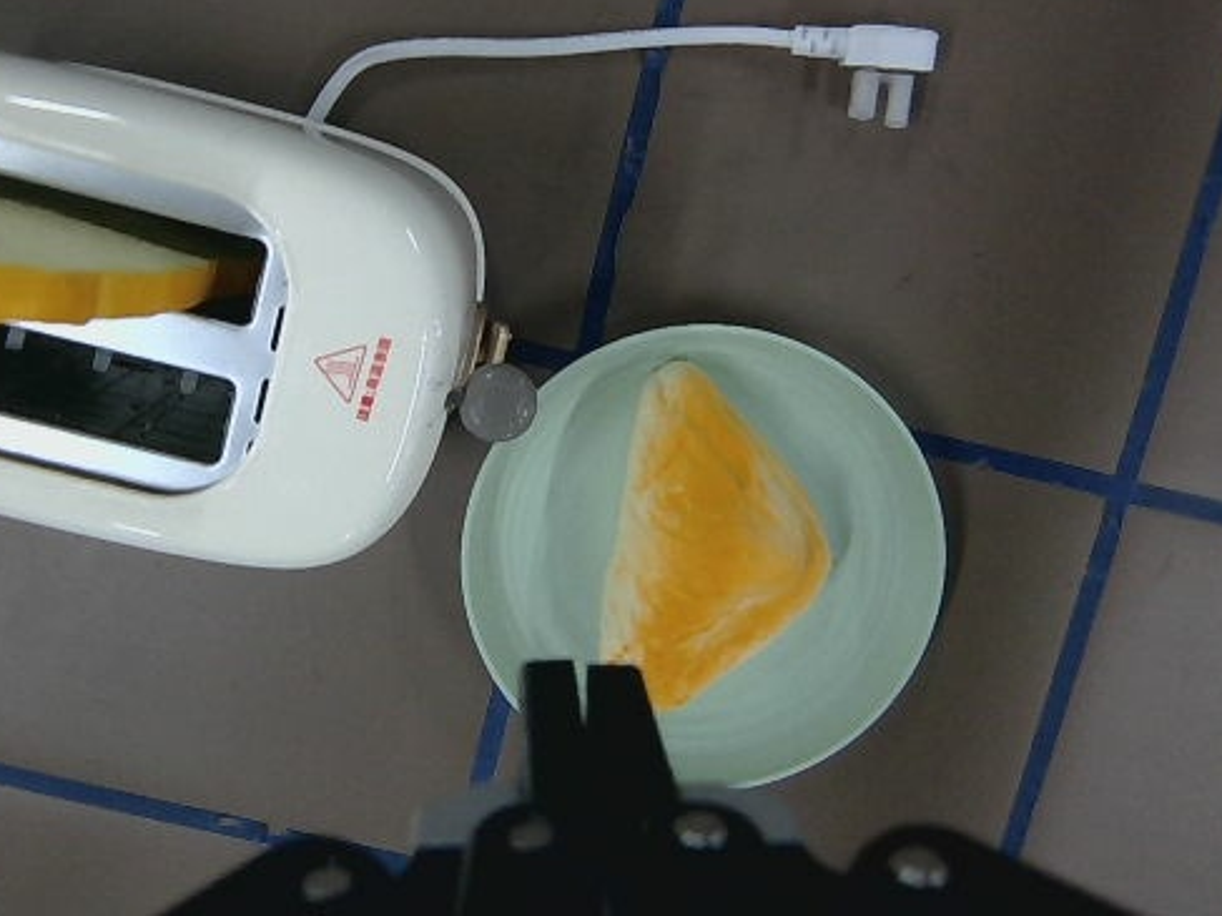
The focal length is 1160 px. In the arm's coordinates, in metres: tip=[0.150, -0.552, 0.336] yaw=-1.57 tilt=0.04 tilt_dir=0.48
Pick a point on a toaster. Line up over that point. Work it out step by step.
Toaster: at (254, 427)
Where the gripper would land: (538, 410)
Error right in the picture: about -0.085 m
Error up in the picture: about 0.016 m
Picture right, in the arm's axes = (cos(yaw), sin(yaw)) = (cos(-1.57), sin(-1.57)) = (0.001, -1.000)
Picture up, in the arm's axes = (-sin(yaw), cos(yaw)) = (1.000, 0.001)
Move = error right * picture right + error up * picture up = -0.085 * (0.001, -1.000) + 0.016 * (1.000, 0.001) = (0.016, 0.085) m
New position = tip + move = (0.150, -0.552) + (0.016, 0.085) = (0.166, -0.467) m
Length of the move = sqrt(0.016^2 + 0.085^2) = 0.086 m
Already lined up (within 0.02 m)? 0.086 >= 0.02, so no
